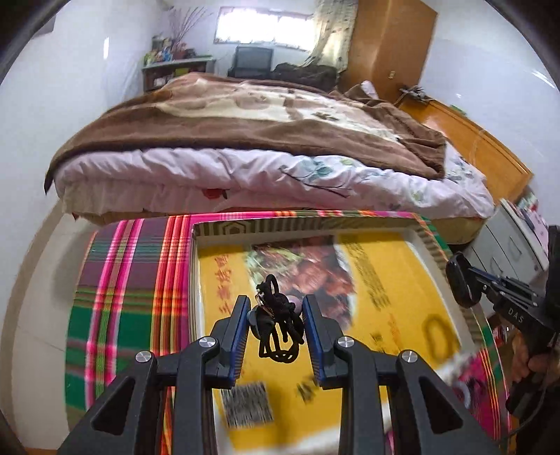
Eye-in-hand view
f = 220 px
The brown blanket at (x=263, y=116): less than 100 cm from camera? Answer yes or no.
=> Yes
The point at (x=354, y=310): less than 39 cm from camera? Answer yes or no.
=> Yes
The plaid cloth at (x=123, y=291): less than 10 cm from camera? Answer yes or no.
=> No
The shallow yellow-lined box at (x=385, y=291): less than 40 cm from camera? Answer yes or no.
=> Yes
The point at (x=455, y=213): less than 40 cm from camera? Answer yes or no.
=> No
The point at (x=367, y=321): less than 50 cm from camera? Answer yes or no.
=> Yes
